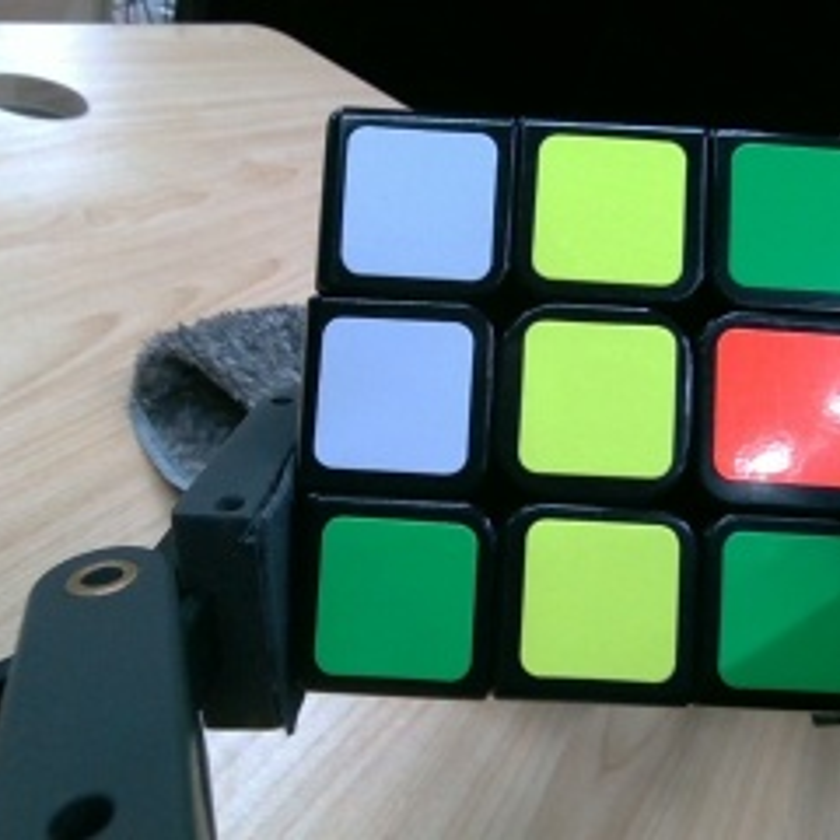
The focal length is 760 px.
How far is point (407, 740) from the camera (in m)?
0.19
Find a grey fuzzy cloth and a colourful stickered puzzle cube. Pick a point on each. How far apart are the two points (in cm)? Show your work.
Grey fuzzy cloth: at (215, 362), depth ≈ 22.2 cm
Colourful stickered puzzle cube: at (593, 453), depth ≈ 8.2 cm
Offset across the image ≈ 9.2 cm
Depth offset = 22.2 - 8.2 = 14.0 cm
Straight-line distance = √(offset across the image² + depth offset²) = √(9.2² + 14.0²) = 16.8 cm
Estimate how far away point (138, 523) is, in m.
0.21
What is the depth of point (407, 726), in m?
0.20
